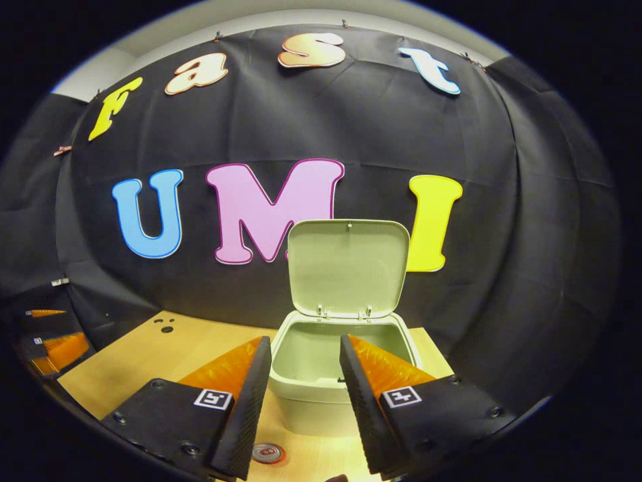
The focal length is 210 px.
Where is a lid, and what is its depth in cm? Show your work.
Position in the image: (348, 253)
Edge pixels: (289, 269), (405, 269)
Size in the image = 405 - 289 = 116 px
Actual size ≈ 19.2 cm
Depth = focal length · actual size / size in the image = 210 · 19.2 / 116 = 34.8 cm
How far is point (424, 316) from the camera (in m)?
0.620
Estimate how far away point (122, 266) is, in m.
0.636
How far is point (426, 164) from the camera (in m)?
0.434
